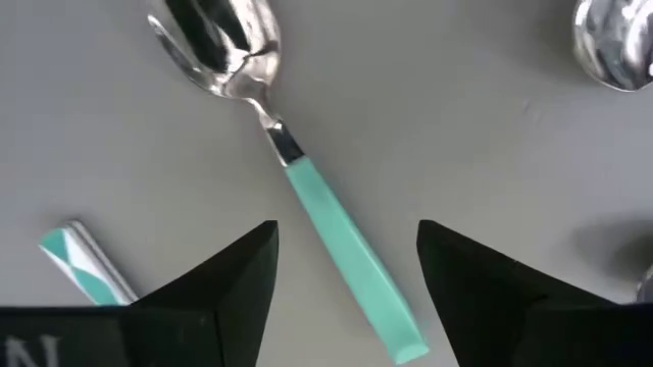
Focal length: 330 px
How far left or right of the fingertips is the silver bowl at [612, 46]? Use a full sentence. Relative to the jaws, the side-to-side position of the silver bowl at [612, 46] is 3.2 in to the right.
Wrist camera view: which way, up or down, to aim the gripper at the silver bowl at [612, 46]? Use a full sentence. Judging by the wrist camera, the tool tip reaches alignment with the silver bowl at [612, 46] by moving up.
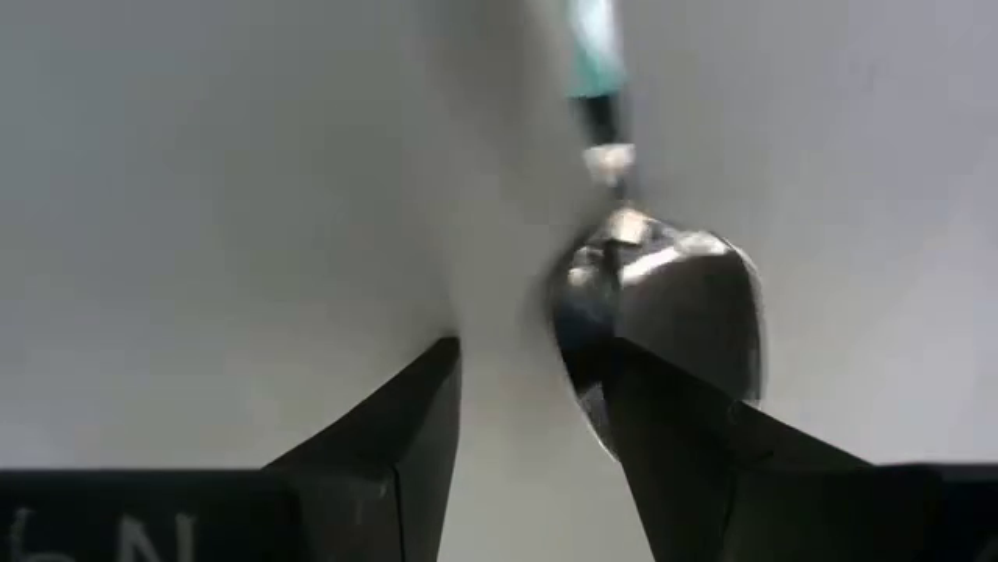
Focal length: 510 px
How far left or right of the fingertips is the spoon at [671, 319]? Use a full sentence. Relative to the jaws, the side-to-side position of the spoon at [671, 319] is 0.9 in to the right.
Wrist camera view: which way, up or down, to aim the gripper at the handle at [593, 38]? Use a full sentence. Judging by the wrist camera, the tool tip reaches alignment with the handle at [593, 38] by moving up.
